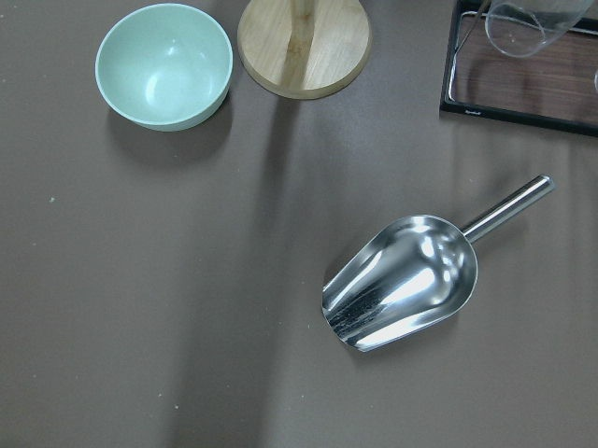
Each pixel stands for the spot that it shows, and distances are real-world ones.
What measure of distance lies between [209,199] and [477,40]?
0.344 meters

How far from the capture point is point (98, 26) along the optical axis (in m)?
0.497

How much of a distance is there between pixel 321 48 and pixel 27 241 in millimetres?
370

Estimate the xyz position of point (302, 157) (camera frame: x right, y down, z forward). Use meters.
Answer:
(0.002, -0.069, 0.458)

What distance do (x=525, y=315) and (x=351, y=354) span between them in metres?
0.172

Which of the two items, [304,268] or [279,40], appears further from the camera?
[279,40]

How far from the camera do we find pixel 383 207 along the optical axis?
1.457ft

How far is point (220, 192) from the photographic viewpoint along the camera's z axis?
0.450 meters

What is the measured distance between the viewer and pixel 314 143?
461mm

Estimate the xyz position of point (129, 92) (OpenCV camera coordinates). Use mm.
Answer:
(-179, -136, 452)

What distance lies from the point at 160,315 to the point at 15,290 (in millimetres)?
149

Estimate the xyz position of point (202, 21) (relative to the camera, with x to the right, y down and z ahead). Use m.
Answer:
(-0.100, -0.205, 0.441)

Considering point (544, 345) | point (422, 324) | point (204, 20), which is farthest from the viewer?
point (204, 20)

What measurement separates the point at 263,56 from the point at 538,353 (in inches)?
16.20

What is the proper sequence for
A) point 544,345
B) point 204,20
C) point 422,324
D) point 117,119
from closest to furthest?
point 422,324 → point 544,345 → point 204,20 → point 117,119

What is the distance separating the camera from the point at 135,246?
438mm

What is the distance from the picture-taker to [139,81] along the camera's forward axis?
0.463 m

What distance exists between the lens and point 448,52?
0.478m

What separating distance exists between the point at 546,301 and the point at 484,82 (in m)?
0.237

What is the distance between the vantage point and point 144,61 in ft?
1.522

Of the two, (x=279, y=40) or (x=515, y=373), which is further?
(x=279, y=40)

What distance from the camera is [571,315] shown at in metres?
0.417
